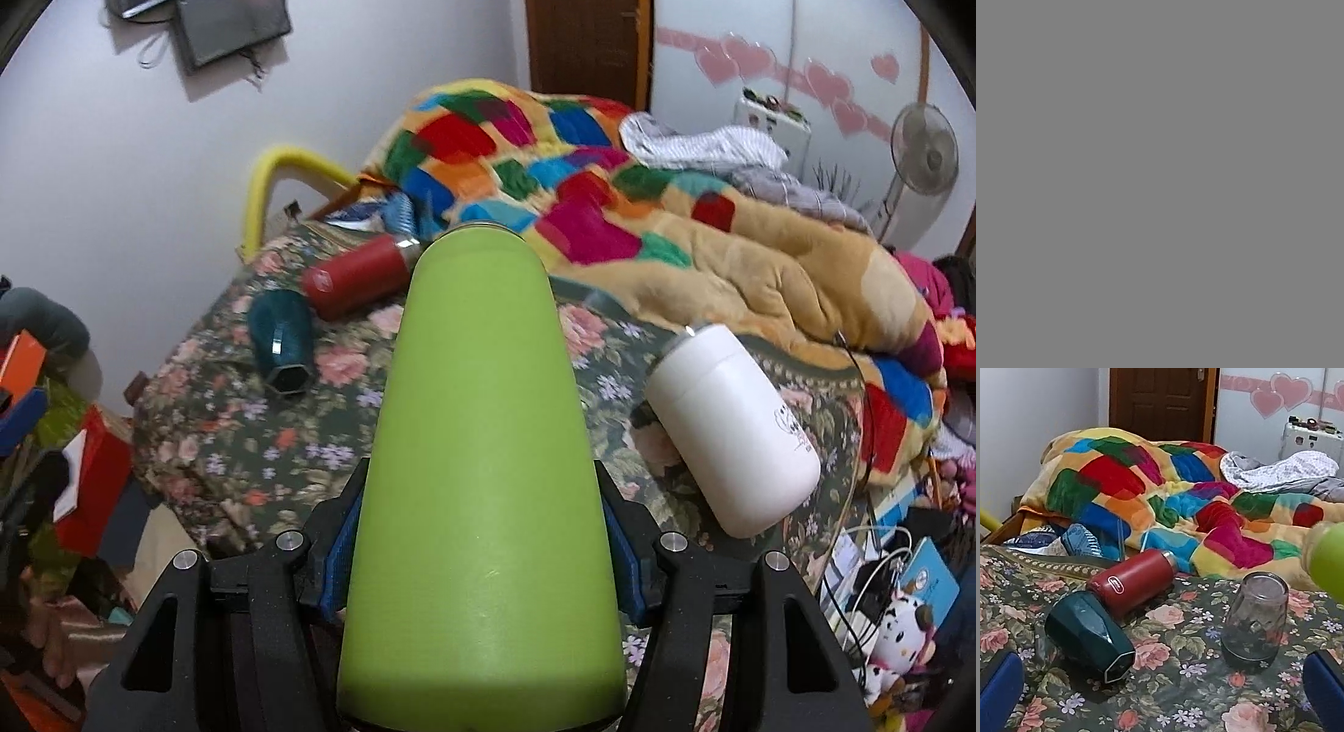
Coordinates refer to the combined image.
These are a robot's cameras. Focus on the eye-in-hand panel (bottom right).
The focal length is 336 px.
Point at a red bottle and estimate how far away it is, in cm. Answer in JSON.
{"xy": [1132, 580], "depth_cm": 41.7}
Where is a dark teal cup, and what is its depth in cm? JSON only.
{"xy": [1089, 637], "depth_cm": 32.4}
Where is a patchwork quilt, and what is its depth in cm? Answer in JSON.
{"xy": [1162, 490], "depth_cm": 97.7}
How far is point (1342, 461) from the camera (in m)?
2.020
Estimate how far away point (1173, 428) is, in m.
2.791
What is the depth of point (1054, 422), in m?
2.105
